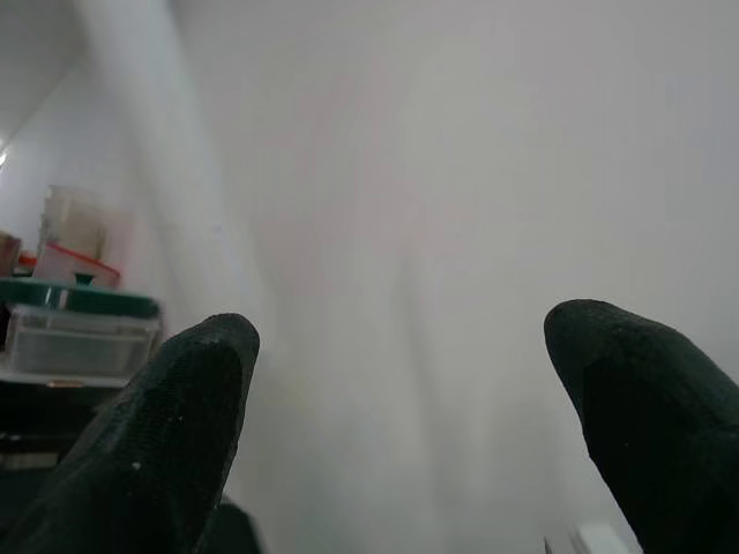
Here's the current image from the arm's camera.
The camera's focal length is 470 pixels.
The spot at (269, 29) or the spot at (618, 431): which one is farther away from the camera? the spot at (269, 29)
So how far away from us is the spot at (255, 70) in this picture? 850 mm
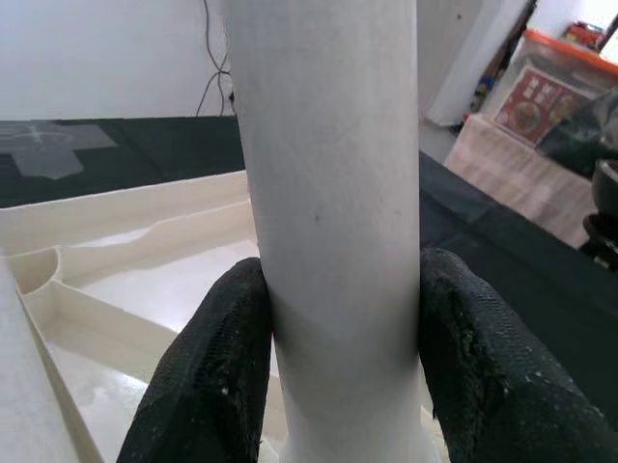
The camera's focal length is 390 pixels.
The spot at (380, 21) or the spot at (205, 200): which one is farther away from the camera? the spot at (205, 200)
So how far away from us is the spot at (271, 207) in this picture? 75 mm
